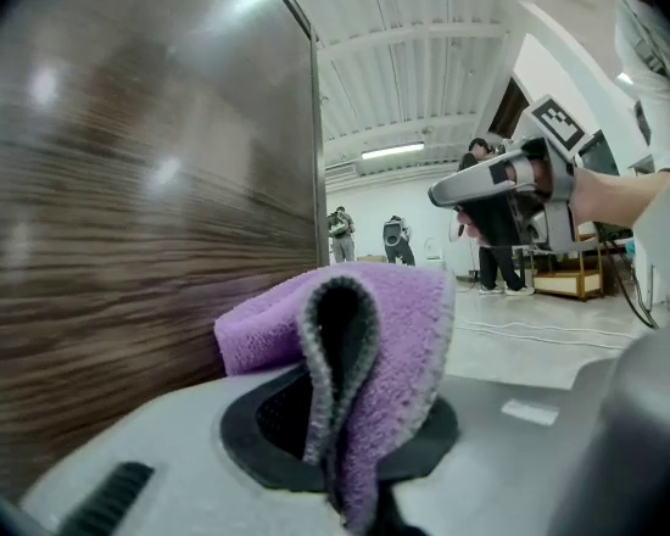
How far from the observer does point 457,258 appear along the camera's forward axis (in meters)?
3.75

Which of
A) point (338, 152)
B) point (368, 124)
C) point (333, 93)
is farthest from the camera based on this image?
point (338, 152)

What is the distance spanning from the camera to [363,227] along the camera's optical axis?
14.722ft

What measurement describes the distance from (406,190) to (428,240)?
1.32 m

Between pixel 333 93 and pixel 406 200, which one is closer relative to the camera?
pixel 333 93

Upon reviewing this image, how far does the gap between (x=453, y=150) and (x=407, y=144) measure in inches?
49.37

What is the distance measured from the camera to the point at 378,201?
434.8 centimetres

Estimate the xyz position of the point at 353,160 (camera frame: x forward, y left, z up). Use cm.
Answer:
(369.9, -43.1, 237.8)

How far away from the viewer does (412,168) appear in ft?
12.33

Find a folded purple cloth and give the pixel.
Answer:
(390, 325)

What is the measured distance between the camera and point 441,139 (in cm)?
283.4

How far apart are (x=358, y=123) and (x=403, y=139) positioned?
96.2 cm

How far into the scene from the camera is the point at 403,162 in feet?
12.79

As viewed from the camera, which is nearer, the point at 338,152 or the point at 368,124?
the point at 368,124

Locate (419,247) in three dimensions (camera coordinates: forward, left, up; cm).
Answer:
(405.4, -196.0, 45.7)

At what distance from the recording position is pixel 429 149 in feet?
10.69

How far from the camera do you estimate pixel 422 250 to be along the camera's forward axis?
403.1 cm

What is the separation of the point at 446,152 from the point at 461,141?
0.48 meters

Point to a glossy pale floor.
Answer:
(541, 336)
